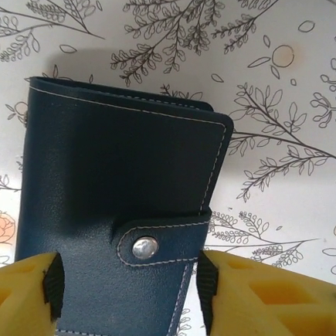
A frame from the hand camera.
The horizontal and vertical correction to target the card holder at [117, 174] is zero centimetres left and two centimetres up.
Measured along the approach axis, the fingertips are short of the card holder at [117, 174] by two centimetres.
